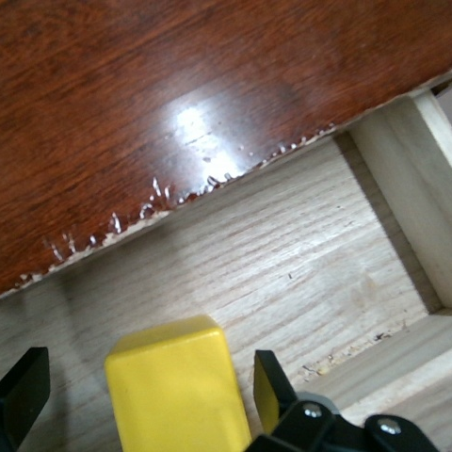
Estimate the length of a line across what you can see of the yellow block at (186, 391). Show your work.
Physical span: about 4.9 cm
Opposite edges: (114, 409), (236, 379)
Span in pixels = sqrt((236 - 114)^2 + (409 - 379)^2) = 126 px
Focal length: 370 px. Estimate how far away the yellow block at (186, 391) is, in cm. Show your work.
Depth = focal length * physical span / span in pixels = 370 * 4.9 / 126 = 14.4 cm
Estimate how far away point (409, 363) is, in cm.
16.3
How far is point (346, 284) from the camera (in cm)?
19.8
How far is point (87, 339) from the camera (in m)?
0.191
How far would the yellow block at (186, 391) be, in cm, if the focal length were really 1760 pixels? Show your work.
Depth = focal length * physical span / span in pixels = 1760 * 4.9 / 126 = 68.4 cm
